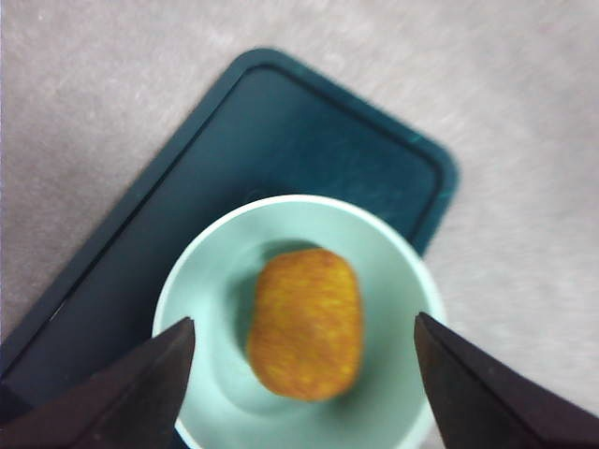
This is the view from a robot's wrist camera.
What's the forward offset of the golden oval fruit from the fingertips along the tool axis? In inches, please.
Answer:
2.2
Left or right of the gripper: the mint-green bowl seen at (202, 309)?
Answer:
left
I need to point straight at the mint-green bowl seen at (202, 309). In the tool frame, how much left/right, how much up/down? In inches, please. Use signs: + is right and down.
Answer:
[-2.1, 1.7]
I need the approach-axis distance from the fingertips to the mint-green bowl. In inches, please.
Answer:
3.1
